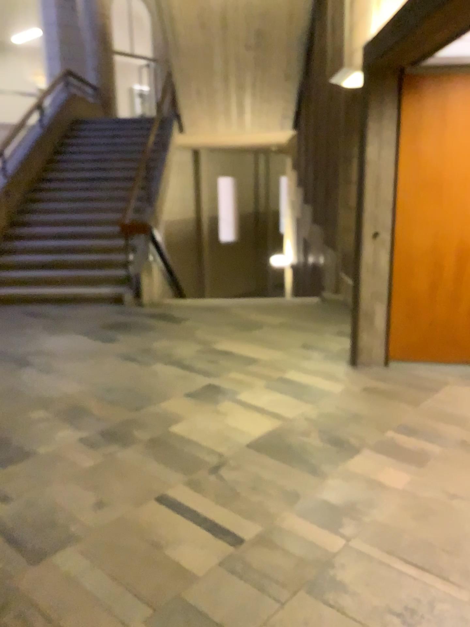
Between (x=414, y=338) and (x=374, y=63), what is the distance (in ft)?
6.19

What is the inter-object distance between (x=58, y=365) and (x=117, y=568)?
240 centimetres

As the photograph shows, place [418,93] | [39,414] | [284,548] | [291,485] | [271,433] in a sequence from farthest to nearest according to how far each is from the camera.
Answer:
[418,93] → [39,414] → [271,433] → [291,485] → [284,548]

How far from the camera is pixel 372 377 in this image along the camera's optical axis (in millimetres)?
3756

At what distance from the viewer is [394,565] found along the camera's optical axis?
76.4 inches

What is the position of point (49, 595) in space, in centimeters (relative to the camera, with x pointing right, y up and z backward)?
(-63, -99, -182)

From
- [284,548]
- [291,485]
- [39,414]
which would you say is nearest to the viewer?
[284,548]

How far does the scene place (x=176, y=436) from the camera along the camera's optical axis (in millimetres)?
2930

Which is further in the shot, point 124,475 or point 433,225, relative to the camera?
point 433,225

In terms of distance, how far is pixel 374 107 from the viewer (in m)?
3.56

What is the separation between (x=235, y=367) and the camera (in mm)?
3994

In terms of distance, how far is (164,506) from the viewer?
230 centimetres

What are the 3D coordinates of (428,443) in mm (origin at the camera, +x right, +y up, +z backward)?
(1027, -722, -2812)

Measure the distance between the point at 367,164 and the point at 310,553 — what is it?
8.54 feet

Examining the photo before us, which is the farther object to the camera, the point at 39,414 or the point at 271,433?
the point at 39,414

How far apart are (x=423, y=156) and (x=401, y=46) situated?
89cm

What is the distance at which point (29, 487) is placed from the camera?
2.45m

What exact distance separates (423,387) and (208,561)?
2143 mm

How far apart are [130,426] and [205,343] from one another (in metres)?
1.66

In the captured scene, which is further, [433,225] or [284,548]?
[433,225]

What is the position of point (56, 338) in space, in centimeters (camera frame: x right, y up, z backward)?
(-159, -28, -477)

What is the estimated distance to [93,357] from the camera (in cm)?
423

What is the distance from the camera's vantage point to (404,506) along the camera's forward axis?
2.27m
